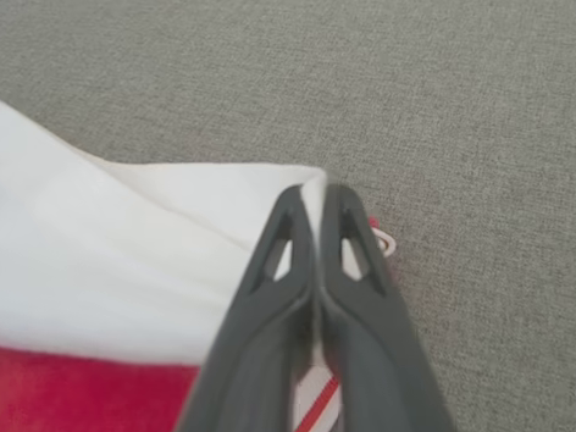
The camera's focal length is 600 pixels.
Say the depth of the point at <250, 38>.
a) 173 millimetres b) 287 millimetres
b
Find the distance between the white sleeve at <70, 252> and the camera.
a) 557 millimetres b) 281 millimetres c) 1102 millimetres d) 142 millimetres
d
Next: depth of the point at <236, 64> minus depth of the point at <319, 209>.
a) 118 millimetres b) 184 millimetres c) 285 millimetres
b
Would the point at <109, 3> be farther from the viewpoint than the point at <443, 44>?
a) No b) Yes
b
